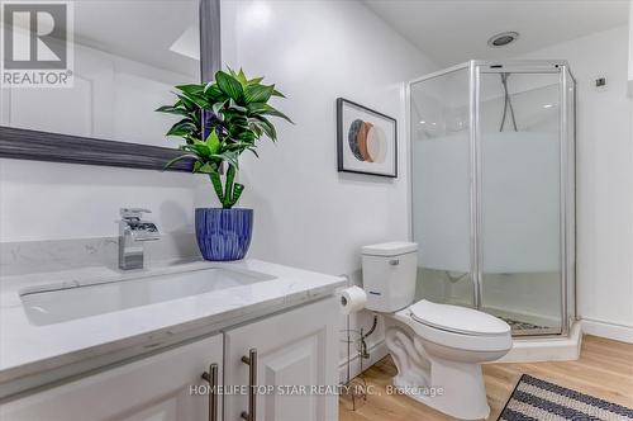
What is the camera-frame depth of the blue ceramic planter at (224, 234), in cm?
107.1
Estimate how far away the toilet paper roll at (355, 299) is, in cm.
125.4
